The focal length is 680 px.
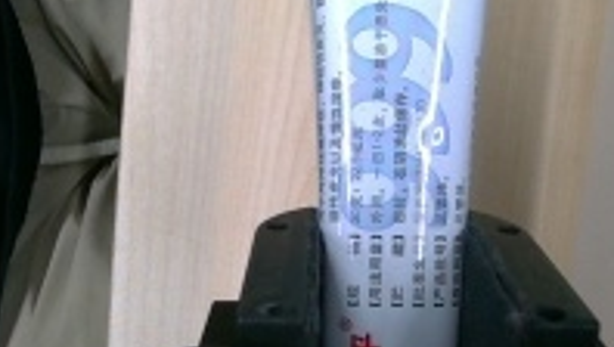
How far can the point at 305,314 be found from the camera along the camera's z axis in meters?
0.075

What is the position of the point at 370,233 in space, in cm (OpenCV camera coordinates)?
(0.9, 0.8, 9.0)

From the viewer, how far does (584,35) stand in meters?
0.231

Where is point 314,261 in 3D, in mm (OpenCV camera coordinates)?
(1, 12, 91)

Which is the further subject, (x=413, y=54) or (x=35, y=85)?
(x=35, y=85)

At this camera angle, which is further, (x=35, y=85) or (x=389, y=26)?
(x=35, y=85)

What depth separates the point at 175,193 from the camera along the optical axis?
23.4 cm

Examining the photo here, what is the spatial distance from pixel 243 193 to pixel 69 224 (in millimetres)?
134

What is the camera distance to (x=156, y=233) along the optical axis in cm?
23.4

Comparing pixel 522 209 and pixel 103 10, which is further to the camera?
pixel 103 10

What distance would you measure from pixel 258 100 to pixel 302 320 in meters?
0.166

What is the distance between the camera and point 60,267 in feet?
1.043

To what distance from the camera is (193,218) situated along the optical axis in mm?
234

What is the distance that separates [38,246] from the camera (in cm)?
32.3

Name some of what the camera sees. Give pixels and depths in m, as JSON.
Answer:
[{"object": "tube", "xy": [404, 106], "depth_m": 0.088}]

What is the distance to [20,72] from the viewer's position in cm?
30.7

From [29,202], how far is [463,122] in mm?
282

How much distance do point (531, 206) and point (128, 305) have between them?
0.471ft
